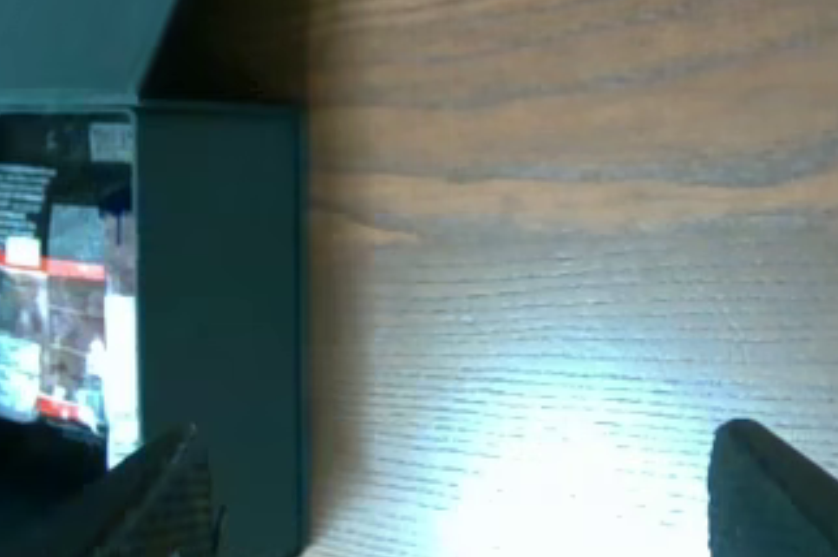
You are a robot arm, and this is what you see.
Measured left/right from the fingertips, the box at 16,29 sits 158 mm to the left.
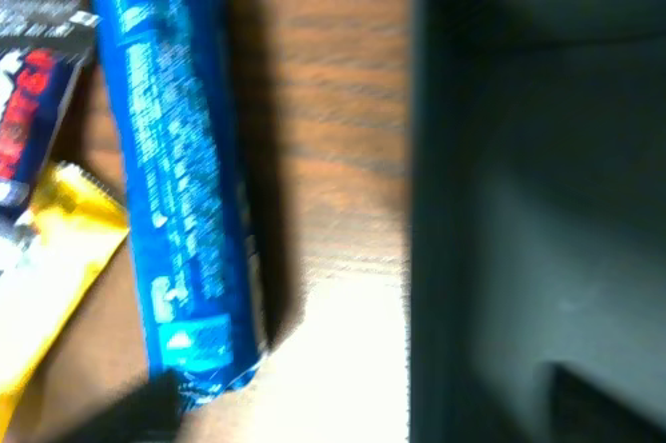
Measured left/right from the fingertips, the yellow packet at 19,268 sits 145 mm to the left.
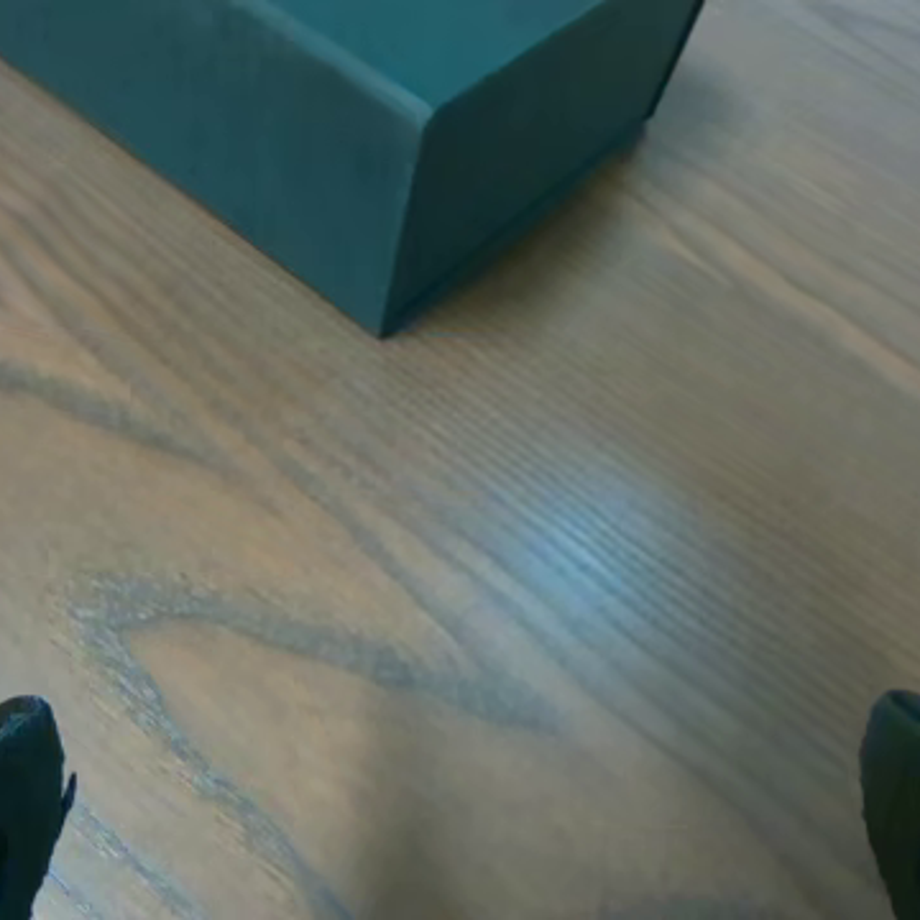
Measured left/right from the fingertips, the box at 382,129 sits 17 mm to the left.
